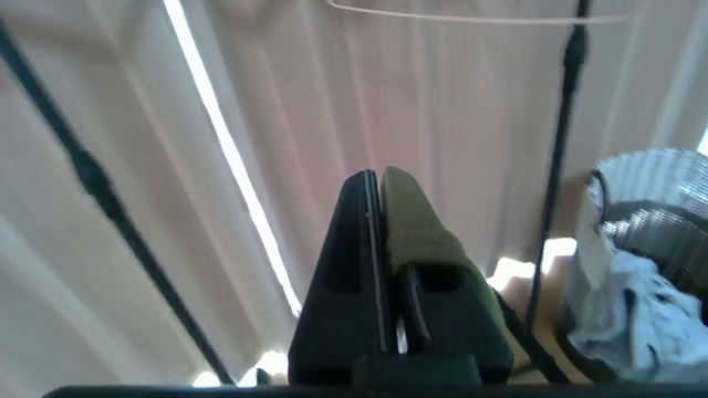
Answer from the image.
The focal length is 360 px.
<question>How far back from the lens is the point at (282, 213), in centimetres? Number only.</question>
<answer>73.5</answer>
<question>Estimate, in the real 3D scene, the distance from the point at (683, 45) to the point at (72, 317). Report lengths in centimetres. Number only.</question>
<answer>148.3</answer>
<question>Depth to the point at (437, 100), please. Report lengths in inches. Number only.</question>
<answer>27.9</answer>
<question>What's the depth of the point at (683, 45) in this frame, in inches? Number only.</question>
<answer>33.6</answer>
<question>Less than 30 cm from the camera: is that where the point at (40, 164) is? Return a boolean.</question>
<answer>False</answer>
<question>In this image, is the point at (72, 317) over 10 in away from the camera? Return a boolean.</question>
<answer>True</answer>
